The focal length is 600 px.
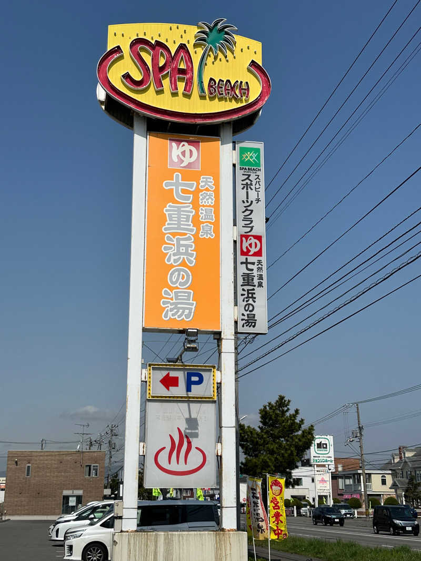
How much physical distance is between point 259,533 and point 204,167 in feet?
28.1

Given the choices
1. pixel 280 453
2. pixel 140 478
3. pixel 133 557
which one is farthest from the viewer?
pixel 140 478

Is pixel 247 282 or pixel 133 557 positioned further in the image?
pixel 247 282

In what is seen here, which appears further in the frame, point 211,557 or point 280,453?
point 280,453

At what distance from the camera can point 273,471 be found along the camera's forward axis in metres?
23.2

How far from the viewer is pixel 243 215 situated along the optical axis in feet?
41.6

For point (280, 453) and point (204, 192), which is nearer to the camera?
point (204, 192)

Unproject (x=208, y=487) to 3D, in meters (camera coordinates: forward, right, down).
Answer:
(10.71, -0.03, 3.68)

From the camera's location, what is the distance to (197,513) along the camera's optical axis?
15.6 metres

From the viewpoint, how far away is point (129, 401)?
35.6ft

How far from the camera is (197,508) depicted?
51.7 feet

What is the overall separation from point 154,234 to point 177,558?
5.91 meters

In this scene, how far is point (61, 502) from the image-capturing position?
5978 centimetres

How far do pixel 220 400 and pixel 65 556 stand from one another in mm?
9582

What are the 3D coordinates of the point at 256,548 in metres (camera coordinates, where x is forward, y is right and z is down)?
(22.23, 1.70, 9.90)

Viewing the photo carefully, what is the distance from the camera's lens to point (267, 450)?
23750 millimetres

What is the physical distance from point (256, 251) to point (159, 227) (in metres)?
2.12

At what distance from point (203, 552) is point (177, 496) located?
109 ft

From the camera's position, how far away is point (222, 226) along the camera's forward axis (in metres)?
12.2

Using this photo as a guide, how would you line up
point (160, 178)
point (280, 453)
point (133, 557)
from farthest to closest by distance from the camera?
point (280, 453) → point (160, 178) → point (133, 557)

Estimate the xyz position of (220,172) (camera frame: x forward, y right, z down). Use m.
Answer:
(12.59, 0.20, -2.27)

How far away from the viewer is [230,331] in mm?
11727

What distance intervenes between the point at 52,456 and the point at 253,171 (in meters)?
55.1
